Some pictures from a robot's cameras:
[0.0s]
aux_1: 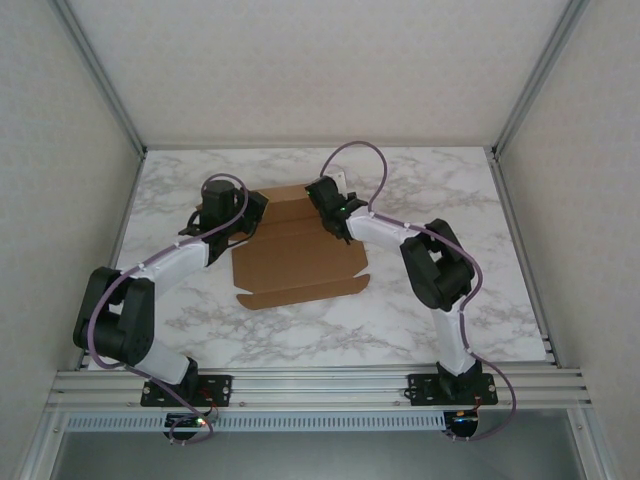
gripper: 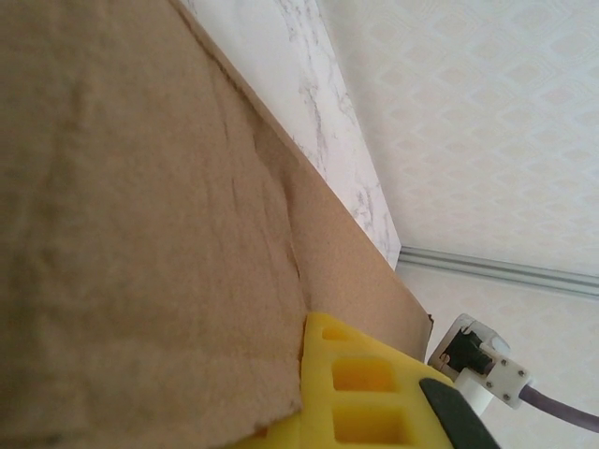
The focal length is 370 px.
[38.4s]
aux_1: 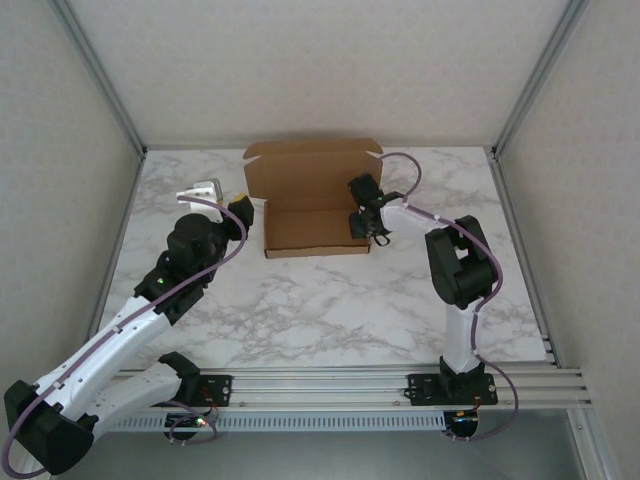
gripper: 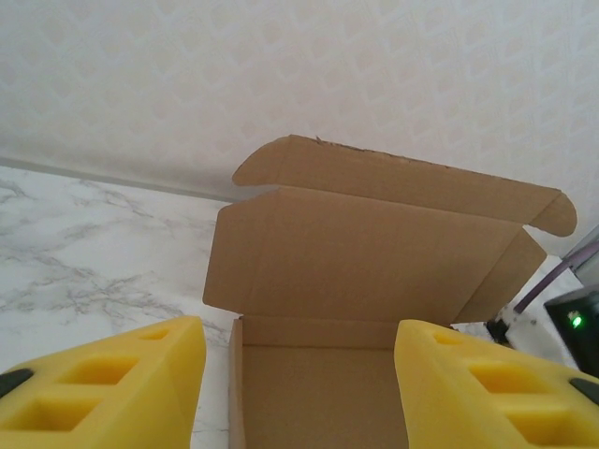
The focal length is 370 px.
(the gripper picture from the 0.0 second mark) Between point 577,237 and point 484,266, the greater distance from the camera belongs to point 484,266.
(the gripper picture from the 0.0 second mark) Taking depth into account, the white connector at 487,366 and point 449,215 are 20.8 in apart.
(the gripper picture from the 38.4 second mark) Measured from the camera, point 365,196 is 12.0 in away.
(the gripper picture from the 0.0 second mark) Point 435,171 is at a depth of 22.9 in.
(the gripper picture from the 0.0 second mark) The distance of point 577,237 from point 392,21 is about 18.8 in.
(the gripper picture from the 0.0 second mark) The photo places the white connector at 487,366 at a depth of 7.6 in.
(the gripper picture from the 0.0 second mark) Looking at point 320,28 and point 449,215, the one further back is point 449,215.
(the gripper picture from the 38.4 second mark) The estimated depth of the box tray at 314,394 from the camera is 15.7 in.
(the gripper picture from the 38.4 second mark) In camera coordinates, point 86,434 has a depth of 1.9 in.
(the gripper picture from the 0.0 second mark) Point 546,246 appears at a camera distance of 25.7 in.
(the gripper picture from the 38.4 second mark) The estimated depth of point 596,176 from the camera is 26.1 in.
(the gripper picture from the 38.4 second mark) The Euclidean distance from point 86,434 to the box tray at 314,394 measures 15.2 in.
